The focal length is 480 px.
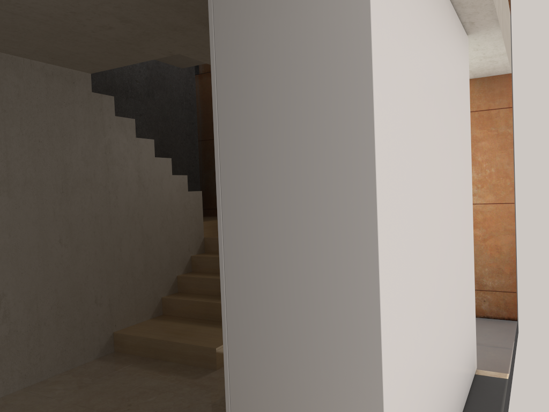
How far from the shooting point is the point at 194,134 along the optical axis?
22.0ft

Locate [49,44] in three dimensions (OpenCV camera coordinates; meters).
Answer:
(-1.59, -1.13, 3.34)

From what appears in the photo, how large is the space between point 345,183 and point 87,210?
3.20 metres

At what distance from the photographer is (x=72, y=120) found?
157 inches

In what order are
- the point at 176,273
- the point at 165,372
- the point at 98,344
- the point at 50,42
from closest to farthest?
the point at 50,42
the point at 165,372
the point at 98,344
the point at 176,273

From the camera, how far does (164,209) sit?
16.3 ft

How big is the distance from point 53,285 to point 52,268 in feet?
0.46

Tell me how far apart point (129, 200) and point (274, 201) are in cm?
323

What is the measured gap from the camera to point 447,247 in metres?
2.56

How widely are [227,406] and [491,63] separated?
3973mm

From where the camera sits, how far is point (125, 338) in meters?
4.26

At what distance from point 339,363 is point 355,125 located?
0.76m

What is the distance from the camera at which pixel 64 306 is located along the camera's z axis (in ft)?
12.8

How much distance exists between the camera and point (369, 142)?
1.45 m

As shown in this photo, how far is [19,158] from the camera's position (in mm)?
3582

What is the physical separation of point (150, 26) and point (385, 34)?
78.1 inches

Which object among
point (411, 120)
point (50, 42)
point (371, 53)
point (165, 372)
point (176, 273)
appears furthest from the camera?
point (176, 273)

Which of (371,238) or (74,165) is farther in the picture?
(74,165)

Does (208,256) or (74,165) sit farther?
(208,256)

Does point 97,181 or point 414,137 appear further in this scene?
point 97,181

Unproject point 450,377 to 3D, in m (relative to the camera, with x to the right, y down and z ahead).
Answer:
(0.95, 0.92, 2.55)

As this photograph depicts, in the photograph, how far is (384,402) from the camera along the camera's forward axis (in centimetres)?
148

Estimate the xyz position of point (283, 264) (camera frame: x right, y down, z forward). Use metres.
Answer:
(0.03, 0.20, 1.62)
